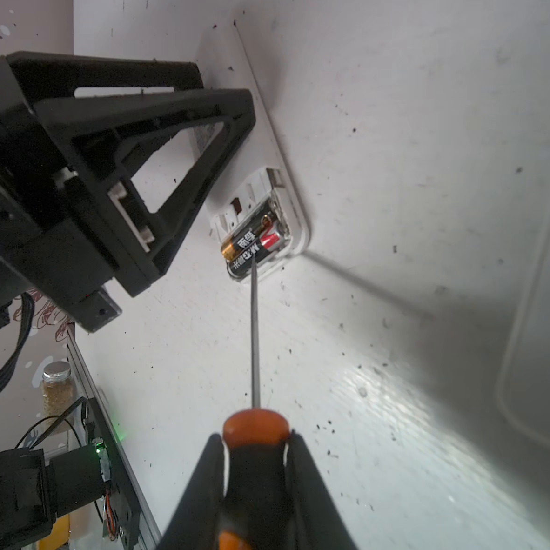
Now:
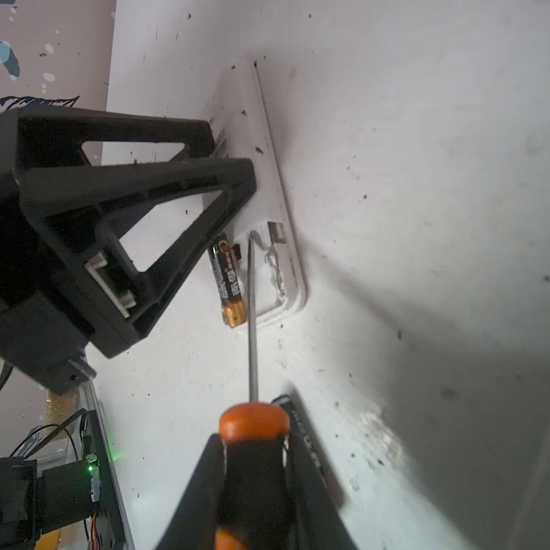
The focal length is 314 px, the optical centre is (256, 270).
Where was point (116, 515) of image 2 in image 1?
[129, 489]
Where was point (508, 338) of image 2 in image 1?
[489, 228]
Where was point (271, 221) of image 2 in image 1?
[268, 167]
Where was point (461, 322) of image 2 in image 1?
[448, 224]
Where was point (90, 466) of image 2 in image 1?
[98, 449]
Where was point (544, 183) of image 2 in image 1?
[512, 87]
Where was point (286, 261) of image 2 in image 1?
[287, 203]
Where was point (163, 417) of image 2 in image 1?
[169, 384]
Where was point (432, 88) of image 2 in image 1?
[410, 17]
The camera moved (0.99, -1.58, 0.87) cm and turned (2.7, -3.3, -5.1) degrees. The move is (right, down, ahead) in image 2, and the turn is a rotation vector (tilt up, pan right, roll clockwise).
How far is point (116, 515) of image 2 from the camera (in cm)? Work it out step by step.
Match in image 1: (129, 489)
Lens distortion: small, but non-square pixels can throw off triangulation
Depth by eye ≈ 34.3 cm
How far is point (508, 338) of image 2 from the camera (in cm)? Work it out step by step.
Match in image 1: (489, 228)
Lens distortion: small
Without the rotation = (489, 228) rotated by (-2.7, 3.3, 5.1) degrees = (520, 264)
Disparity in y = 264 - 338 = -74 px
Pixels from centre = 264 - 270 = -6 px
Depth = (focal length · move down - pixels from centre · move ahead) / disparity = (314 · (-1.58) - (-6) · 0.87) / (-74) = (-496.12 - (-5.22)) / (-74) = -490.9 / (-74) = 6.6 cm
